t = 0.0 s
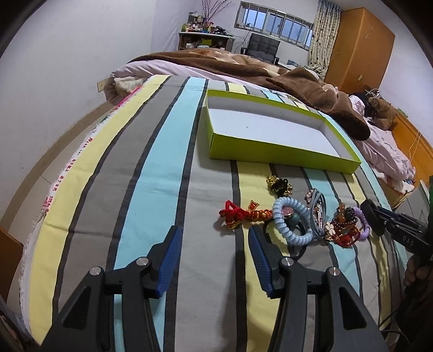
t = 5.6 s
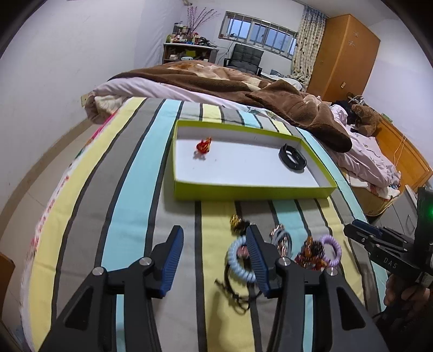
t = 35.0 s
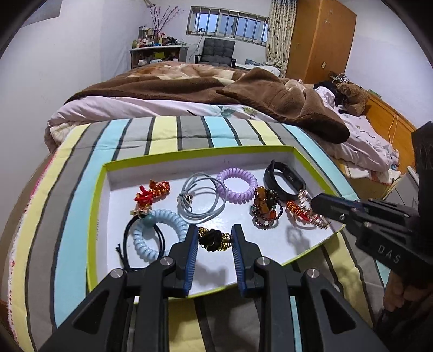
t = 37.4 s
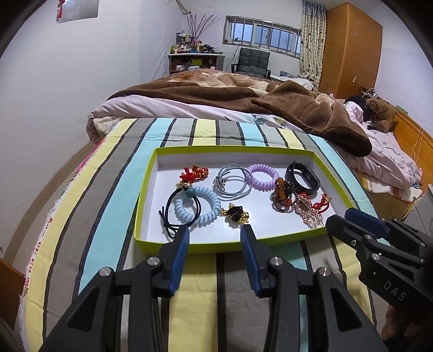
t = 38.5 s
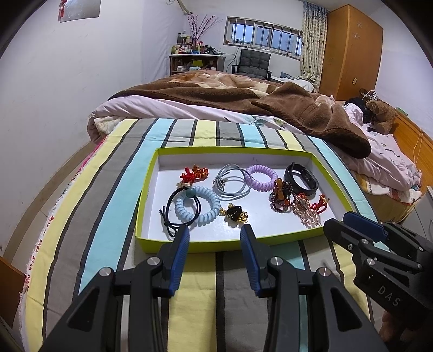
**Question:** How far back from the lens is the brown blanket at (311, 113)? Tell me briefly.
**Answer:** 21.2 inches.

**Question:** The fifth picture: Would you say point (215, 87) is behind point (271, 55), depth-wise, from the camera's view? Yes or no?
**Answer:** no

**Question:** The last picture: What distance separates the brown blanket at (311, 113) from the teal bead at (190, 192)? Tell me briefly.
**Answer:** 24.2 inches or so.

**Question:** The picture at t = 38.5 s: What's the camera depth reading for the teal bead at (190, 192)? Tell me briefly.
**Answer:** 7.9 inches or so.

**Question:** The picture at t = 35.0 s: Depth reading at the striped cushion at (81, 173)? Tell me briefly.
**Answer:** The striped cushion at (81, 173) sits about 7.4 inches away.

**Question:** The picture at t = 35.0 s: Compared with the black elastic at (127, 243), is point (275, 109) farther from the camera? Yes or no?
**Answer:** yes

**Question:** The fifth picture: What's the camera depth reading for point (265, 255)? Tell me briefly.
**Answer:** Close to 3.3 inches.

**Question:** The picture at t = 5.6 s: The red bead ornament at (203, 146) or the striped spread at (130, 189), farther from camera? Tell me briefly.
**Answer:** The red bead ornament is the more distant one.

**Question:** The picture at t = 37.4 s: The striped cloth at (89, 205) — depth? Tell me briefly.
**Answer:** It's 7.3 inches away.

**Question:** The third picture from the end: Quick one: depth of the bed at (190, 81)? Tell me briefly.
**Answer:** 23.3 inches.

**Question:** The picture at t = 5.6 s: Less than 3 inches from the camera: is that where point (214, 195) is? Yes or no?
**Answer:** no

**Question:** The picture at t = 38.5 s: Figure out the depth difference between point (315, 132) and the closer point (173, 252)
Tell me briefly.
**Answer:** About 15.9 inches.

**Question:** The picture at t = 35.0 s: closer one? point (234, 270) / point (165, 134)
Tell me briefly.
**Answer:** Point (234, 270), by the look of it.

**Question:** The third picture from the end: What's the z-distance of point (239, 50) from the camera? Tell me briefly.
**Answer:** Maybe 72.3 inches.

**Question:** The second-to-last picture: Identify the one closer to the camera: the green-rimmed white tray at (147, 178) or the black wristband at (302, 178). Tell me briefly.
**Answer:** The nearer one is the green-rimmed white tray.

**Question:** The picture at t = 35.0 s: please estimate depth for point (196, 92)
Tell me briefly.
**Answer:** That's 23.7 inches.

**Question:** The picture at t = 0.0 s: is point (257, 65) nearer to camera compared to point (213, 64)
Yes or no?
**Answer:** no

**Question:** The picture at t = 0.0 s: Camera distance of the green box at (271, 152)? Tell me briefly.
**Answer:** 7.3 inches or so.

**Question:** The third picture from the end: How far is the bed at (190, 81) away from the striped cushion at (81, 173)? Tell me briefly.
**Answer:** roughly 23.2 inches

